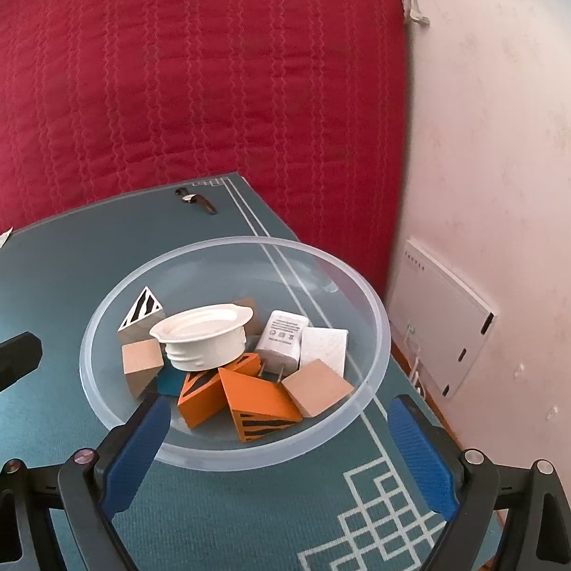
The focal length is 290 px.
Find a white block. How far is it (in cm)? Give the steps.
Position in the image: (323, 348)
Edge pixels: (300, 348), (345, 353)
Apparent size = √((345 - 300)² + (353 - 348)²) = 45 px
Actual size ≈ 3.0 cm
Depth = focal length · actual size / apparent size = 290 · 3.0 / 45 = 19.3 cm
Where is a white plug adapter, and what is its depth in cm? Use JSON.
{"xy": [283, 341], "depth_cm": 19.4}
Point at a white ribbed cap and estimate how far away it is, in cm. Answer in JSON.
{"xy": [203, 337], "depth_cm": 15.5}
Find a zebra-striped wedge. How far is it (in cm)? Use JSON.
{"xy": [143, 308], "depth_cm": 20.7}
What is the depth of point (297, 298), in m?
0.27
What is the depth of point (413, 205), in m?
0.77
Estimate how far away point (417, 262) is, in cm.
81.0
